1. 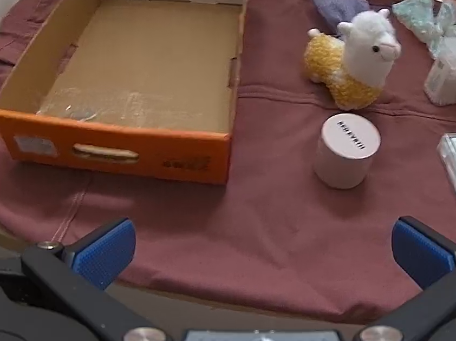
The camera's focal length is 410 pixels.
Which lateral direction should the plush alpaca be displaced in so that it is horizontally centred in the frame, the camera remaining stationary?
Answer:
left
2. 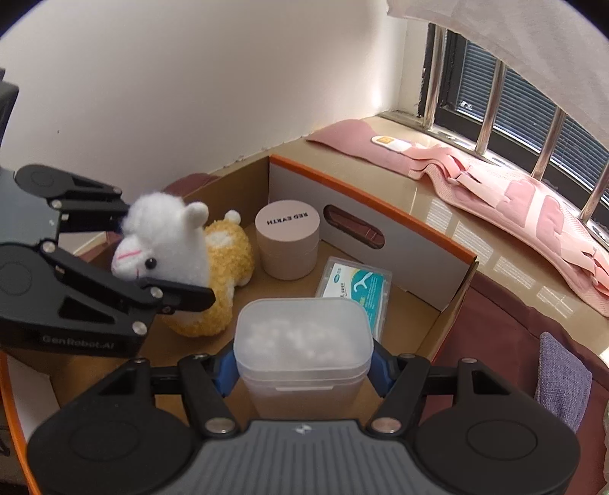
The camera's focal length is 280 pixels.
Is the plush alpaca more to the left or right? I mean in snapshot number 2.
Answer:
left
